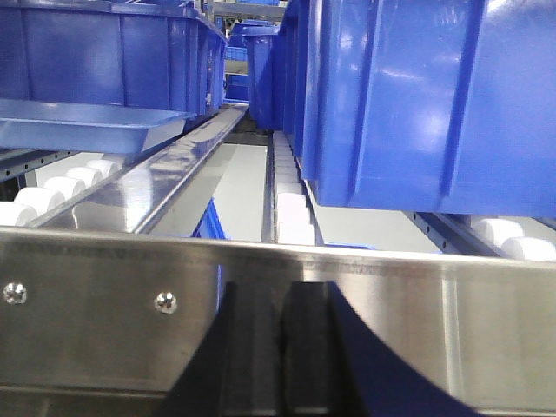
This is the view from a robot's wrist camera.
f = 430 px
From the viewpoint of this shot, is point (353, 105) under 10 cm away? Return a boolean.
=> False
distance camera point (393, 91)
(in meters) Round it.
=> 0.28 m.
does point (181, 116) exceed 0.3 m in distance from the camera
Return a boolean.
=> True
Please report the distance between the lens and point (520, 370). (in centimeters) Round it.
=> 19 cm.
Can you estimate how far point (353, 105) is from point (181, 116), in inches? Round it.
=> 14 in.
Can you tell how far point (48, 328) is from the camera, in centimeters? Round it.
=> 18 cm.
